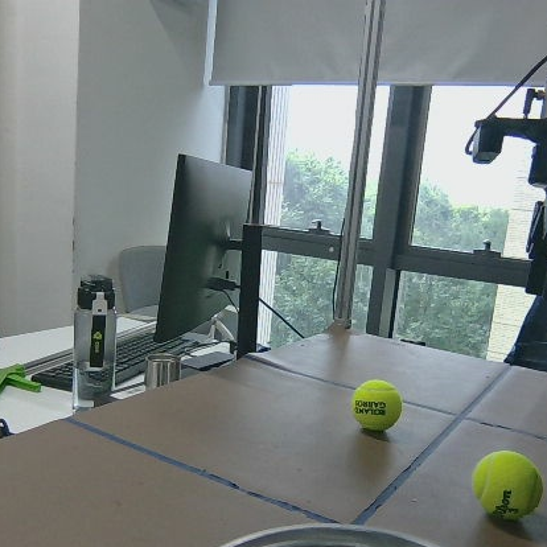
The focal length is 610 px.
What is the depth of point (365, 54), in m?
1.304
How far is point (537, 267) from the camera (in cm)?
64.2
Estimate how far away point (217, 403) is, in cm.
87.4
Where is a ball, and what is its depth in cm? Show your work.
Location: (505, 478)
Endpoints: (473, 485), (542, 485)
Span in the image = 542 - 473 = 69 px
Physical span ~ 6.6 cm
Distance = focal length * physical span / span in the image = 610 * 6.6 / 69 = 58.3 cm
